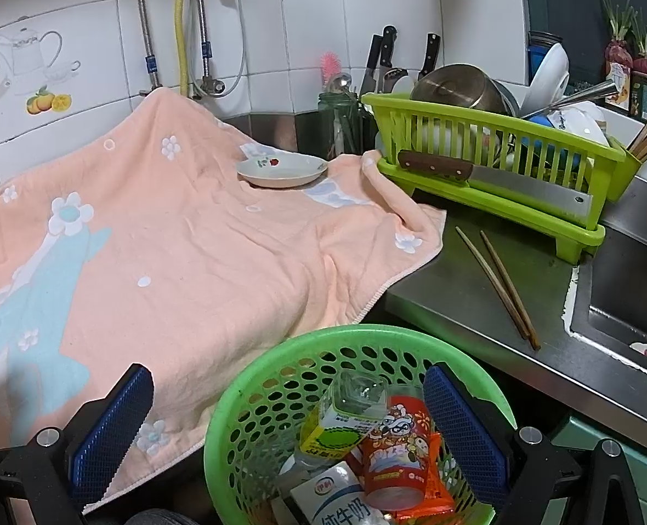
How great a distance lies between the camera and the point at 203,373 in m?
0.291

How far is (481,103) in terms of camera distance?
1.456 ft

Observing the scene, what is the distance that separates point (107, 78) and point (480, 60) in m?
0.819

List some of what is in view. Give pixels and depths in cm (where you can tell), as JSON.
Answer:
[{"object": "white milk carton", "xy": [339, 512], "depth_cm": 26.0}, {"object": "red snack cup", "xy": [397, 457], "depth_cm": 26.6}, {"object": "green dish rack", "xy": [495, 162], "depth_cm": 42.8}, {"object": "yellow-green carton", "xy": [335, 431], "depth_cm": 29.8}, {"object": "sink", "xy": [643, 304]}, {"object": "green perforated basket", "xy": [276, 409], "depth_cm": 34.4}]

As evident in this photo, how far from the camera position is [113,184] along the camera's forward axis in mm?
569

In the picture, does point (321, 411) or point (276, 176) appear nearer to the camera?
point (321, 411)

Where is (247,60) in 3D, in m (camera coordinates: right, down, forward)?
(-0.185, -0.531, 0.750)

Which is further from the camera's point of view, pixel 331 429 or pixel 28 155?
pixel 28 155

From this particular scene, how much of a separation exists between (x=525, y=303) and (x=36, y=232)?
81.0 centimetres

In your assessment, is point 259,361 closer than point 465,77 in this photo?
Yes

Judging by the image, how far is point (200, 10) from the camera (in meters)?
0.582

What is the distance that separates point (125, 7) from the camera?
478 mm

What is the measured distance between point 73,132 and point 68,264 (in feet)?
1.034

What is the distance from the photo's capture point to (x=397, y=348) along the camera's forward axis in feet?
1.159

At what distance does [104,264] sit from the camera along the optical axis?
0.416 meters

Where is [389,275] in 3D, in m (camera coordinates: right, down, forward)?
(0.074, 0.015, 0.377)

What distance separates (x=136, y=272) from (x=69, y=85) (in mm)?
467

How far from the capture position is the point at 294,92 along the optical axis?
0.729 meters
